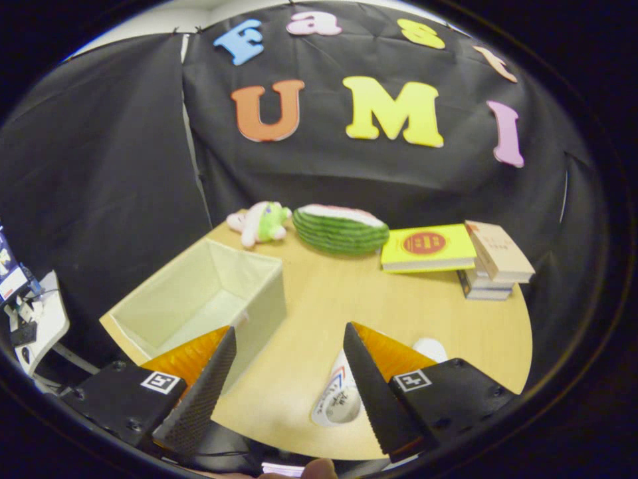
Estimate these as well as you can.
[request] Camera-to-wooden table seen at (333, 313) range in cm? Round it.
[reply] around 47cm
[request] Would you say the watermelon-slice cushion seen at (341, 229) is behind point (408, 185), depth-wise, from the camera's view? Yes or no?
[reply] no
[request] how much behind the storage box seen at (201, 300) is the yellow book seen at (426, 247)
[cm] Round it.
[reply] around 14cm
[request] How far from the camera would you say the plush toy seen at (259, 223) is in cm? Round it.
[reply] around 68cm
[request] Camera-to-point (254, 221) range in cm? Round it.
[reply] around 69cm
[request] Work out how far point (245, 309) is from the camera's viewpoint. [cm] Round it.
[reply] around 27cm
